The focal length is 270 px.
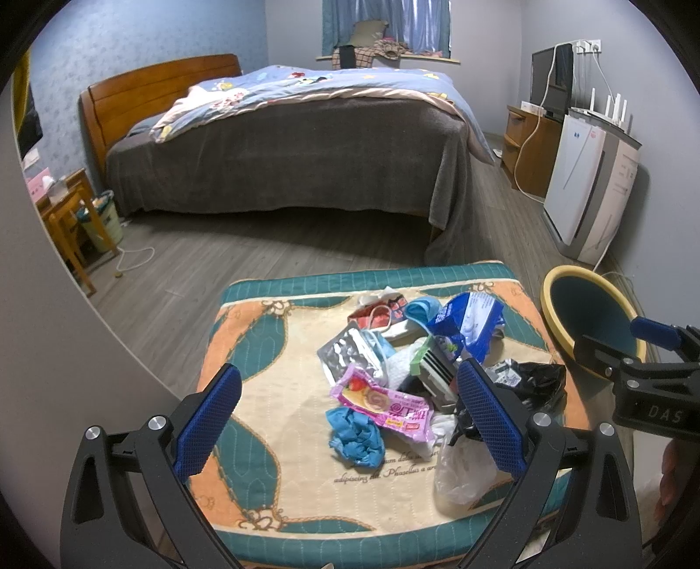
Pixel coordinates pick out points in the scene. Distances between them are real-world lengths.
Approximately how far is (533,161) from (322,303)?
1.50 metres

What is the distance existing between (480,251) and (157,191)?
4.900ft

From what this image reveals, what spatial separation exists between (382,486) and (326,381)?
0.472 feet

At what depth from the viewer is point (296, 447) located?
0.25m

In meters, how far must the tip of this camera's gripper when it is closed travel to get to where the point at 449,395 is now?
0.18

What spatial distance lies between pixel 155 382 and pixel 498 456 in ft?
1.24

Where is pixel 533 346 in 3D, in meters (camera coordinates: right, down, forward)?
(0.264, 0.083, 0.317)

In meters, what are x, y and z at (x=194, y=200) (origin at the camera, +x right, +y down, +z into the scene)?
(-0.687, -0.391, 1.004)

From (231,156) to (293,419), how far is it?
90.5 centimetres

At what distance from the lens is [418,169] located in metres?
0.66

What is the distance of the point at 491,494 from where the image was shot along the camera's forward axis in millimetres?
192

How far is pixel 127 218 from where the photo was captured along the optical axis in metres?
1.26

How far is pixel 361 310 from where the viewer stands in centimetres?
36.2

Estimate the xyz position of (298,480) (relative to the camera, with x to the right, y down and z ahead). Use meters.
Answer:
(-0.054, 0.199, 0.227)

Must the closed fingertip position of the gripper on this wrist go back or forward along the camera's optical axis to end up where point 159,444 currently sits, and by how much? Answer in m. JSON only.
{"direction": "back", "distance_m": 0.078}

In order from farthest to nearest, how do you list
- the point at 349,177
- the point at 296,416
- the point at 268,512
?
the point at 349,177 > the point at 296,416 > the point at 268,512

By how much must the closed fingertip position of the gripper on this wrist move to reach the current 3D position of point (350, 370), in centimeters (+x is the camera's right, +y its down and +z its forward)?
(0.0, 5.5, 15.8)

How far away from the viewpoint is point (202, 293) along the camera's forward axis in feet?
2.51

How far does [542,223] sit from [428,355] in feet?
3.96

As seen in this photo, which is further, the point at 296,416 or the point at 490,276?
the point at 490,276

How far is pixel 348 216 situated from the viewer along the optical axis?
1023 mm

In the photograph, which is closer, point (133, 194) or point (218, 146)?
point (218, 146)

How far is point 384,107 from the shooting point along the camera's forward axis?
60.3 centimetres

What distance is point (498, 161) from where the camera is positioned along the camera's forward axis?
171.4 cm

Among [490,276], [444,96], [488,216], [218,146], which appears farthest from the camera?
[488,216]

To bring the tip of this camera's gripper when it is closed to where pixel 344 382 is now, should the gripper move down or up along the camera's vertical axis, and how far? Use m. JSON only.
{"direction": "down", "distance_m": 0.066}

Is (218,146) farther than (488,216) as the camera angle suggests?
No
